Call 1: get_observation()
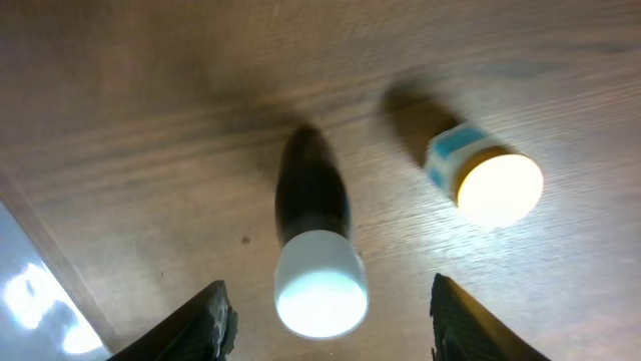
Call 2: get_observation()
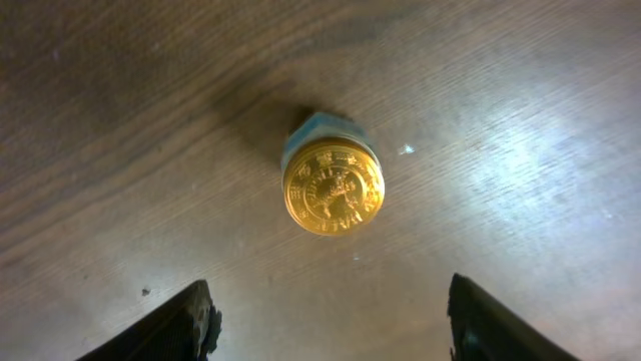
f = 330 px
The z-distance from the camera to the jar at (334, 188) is 12.3 centimeters.
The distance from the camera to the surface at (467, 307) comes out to 7.7 centimeters.
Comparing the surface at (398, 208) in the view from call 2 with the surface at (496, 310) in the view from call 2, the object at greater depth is the surface at (398, 208) in the view from call 2.
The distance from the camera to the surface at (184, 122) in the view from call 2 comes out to 16.4 centimeters.
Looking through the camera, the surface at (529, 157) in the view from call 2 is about 17.9 centimeters away.
